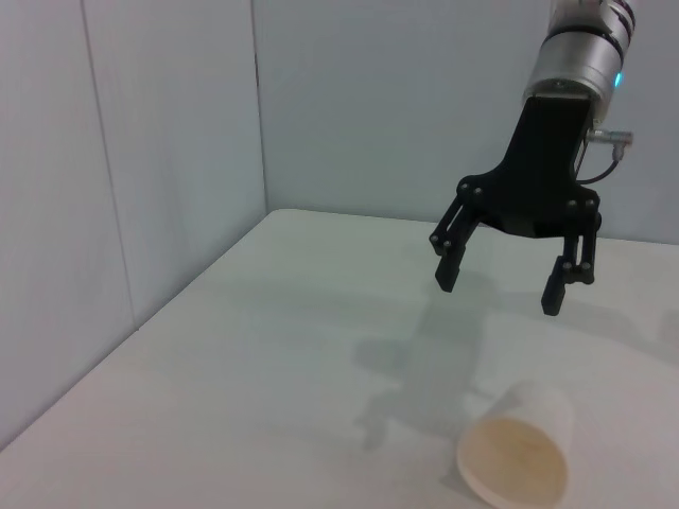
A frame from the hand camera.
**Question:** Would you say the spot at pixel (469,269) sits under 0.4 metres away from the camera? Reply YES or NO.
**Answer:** NO

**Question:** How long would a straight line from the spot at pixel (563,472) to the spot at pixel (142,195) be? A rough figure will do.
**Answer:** 0.45 metres

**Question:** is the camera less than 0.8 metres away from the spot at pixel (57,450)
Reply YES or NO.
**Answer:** YES

